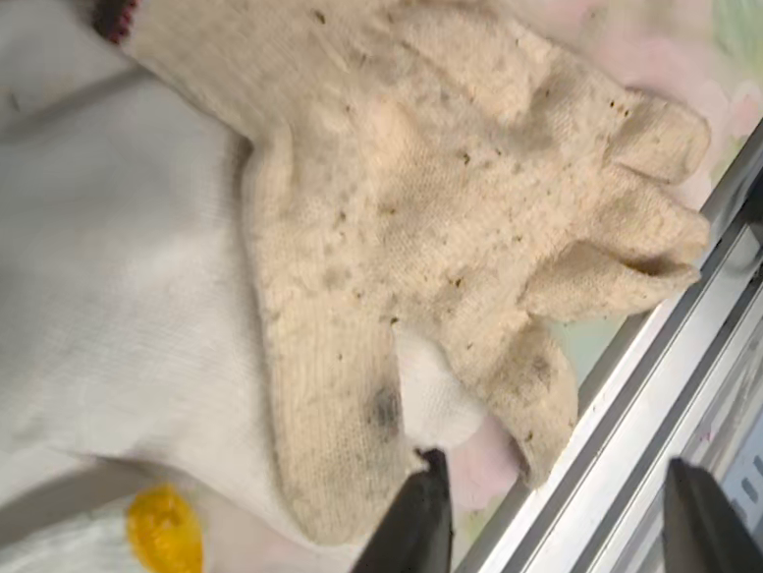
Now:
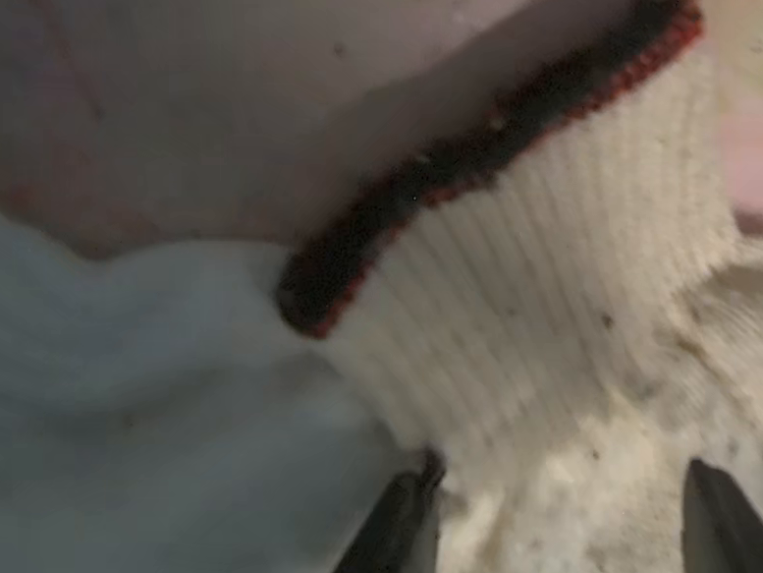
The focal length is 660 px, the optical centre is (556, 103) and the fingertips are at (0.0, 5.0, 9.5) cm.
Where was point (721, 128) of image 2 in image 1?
out of view
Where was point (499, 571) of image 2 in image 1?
[302, 184]
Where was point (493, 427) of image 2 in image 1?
[261, 77]
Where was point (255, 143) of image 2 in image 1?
out of view
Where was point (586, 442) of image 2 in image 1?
[339, 99]
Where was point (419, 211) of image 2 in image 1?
out of view
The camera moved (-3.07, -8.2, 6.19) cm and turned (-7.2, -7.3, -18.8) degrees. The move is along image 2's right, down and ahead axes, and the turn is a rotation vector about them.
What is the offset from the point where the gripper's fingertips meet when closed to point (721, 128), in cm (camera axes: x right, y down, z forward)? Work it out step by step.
Match in image 1: out of view, so can't triangulate
Depth by eye ≈ 11.1 cm
Right of the camera = (x - centre x) * depth / focal length = (721 - 556) * 11.1 / 660 = 2.8 cm
Down from the camera = (y - centre y) * depth / focal length = (128 - 103) * 11.1 / 660 = 0.4 cm
Offset = (right, down, depth) - fingertips = (2.8, 0.4, 11.1) - (0.0, 5.0, 9.5) = (2.8, -4.6, 1.6) cm
Would closing now pinch that exact spot? no
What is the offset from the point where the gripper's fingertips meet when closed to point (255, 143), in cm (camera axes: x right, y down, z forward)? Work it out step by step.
Match in image 1: out of view, so can't triangulate
Depth by eye ≈ 7.8 cm
Right of the camera = (x - centre x) * depth / focal length = (255 - 556) * 7.8 / 660 = -3.6 cm
Down from the camera = (y - centre y) * depth / focal length = (143 - 103) * 7.8 / 660 = 0.5 cm
Offset = (right, down, depth) - fingertips = (-3.6, 0.5, 7.8) - (0.0, 5.0, 9.5) = (-3.6, -4.5, -1.7) cm
Would closing now pinch that exact spot? no
